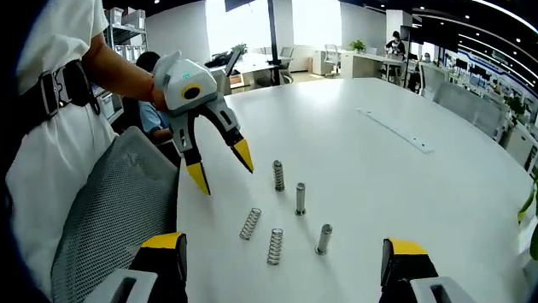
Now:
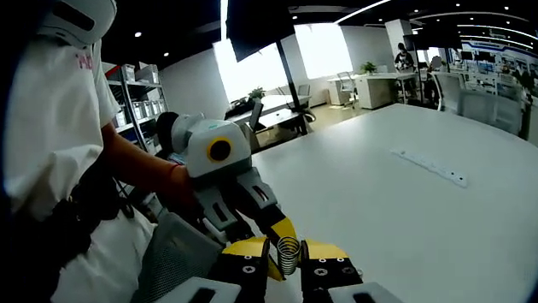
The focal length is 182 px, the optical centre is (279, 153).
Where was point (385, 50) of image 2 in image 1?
[379, 34]
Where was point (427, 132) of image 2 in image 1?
[399, 105]
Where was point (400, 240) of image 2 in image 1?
[355, 180]
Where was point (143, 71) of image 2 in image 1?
[130, 16]
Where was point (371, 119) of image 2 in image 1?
[346, 83]
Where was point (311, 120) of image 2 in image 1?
[288, 82]
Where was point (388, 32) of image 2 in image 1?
[388, 19]
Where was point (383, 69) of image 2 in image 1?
[371, 51]
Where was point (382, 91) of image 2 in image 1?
[365, 70]
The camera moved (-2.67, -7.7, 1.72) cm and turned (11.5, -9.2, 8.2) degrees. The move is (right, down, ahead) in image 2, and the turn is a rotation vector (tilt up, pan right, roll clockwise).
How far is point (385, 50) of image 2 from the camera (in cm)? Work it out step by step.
In image 1: (379, 34)
Lens distortion: too large to triangulate
Depth by eye ≈ 447.7 cm
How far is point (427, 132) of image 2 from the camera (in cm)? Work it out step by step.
In image 1: (399, 105)
Lens distortion: too large to triangulate
Depth by eye ≈ 57.2 cm
